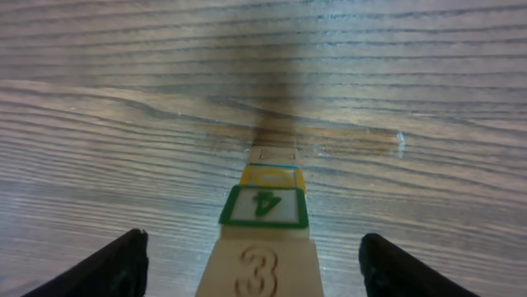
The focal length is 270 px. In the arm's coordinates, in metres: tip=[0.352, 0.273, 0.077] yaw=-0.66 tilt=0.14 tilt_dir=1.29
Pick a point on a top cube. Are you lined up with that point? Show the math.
Top cube: pixel (282, 157)
Going straight down, the gripper lands at: (260, 245)
Error right in the picture: about 0.009 m
Error up in the picture: about 0.010 m
Picture right, in the arm's axes = (cos(yaw), sin(yaw)) = (cos(-0.66), sin(-0.66)) = (0.790, -0.613)
Picture up, in the arm's axes = (-sin(yaw), cos(yaw)) = (0.613, 0.790)
Move = error right * picture right + error up * picture up = 0.009 * (0.790, -0.613) + 0.010 * (0.613, 0.790) = (0.013, 0.002) m
Target = tip + move = (0.352, 0.273) + (0.013, 0.002) = (0.365, 0.275) m
Length of the move = sqrt(0.013^2 + 0.002^2) = 0.013 m
Lined up (within 0.02 m)? 0.013 < 0.02, so yes
